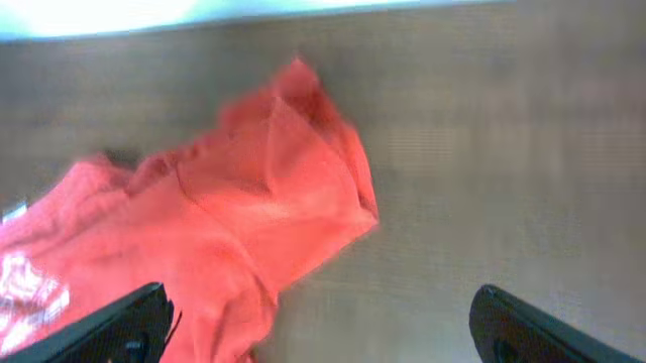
depth check: pixel <72, 91> beyond pixel <389, 53>?
Answer:
Yes
I want to know how far pixel <208, 49> is from the camera. Tell me briefly.
Answer:
Around 323 millimetres.
What's the z-distance of pixel <21, 253> from the camera? Tell me briefly.
Answer:
I'd say 313 millimetres.
Which one is less deep in the scene, pixel <406, 259> or pixel <152, 293>? Tell me briefly.
Answer:
Pixel <152, 293> is nearer the lens.
Depth of pixel <550, 144> from the viewer? Tell me briefly.
Answer:
Close to 227 millimetres.
Estimate the distance that separates pixel <550, 144> and pixel <21, 253>. Tell me briefly.
Answer:
About 467 millimetres, straight-line.
